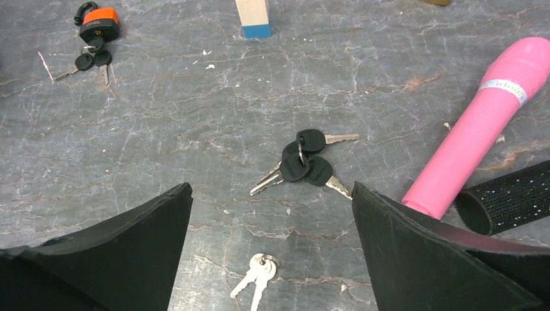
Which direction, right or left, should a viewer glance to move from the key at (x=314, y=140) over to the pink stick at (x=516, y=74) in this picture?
right
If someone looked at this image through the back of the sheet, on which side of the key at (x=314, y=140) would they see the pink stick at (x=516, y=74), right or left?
left
